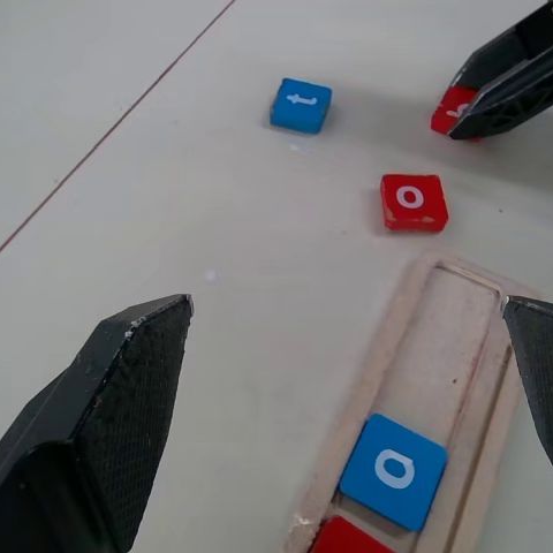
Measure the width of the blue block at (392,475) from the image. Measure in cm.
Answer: 3.1 centimetres
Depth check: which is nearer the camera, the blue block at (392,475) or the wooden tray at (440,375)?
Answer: the blue block
